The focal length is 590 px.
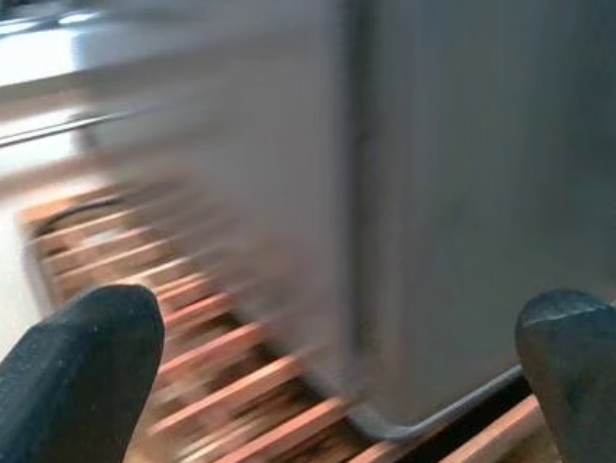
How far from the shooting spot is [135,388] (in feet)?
0.287

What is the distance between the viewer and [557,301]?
94 mm

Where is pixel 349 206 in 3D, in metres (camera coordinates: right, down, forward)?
(0.016, -0.010, 0.235)

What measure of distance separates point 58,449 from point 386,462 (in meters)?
0.251

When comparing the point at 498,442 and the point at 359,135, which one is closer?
the point at 359,135

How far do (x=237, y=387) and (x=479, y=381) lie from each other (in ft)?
0.450

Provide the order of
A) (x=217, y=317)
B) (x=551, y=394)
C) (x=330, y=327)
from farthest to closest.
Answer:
(x=217, y=317) > (x=330, y=327) > (x=551, y=394)

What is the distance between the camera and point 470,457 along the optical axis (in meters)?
0.298

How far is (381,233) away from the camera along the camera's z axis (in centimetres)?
23.2

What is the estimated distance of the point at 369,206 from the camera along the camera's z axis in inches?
9.09

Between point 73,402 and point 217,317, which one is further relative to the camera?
point 217,317

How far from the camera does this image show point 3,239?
59.6cm

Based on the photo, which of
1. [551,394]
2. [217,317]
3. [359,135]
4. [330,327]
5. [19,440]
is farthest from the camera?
[217,317]

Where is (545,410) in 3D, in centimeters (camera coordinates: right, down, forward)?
(3.7, 2.8, 9.2)

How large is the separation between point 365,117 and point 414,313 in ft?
0.285

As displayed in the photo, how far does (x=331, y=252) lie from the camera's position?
0.843 ft

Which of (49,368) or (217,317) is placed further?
(217,317)

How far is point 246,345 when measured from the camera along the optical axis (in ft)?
1.274

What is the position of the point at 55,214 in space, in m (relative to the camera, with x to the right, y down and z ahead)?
(-0.239, -0.015, 0.549)

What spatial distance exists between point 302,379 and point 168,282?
0.506 feet

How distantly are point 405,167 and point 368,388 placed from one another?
0.114m

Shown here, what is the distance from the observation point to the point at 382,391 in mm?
271

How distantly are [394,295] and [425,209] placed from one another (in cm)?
4.0
